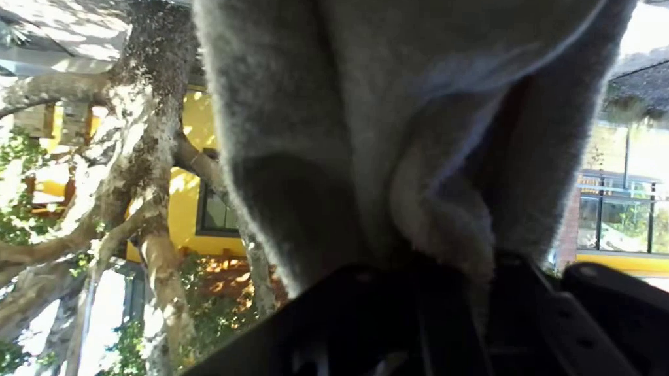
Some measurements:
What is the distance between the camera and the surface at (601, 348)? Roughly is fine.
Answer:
about 9 cm
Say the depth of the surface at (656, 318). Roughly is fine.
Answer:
about 10 cm
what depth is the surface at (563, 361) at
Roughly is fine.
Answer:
about 8 cm
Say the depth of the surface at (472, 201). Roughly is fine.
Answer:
about 14 cm
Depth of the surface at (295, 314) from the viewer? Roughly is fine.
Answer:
about 11 cm
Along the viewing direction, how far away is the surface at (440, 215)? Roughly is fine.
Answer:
about 13 cm
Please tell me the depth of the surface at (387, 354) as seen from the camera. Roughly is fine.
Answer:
about 12 cm
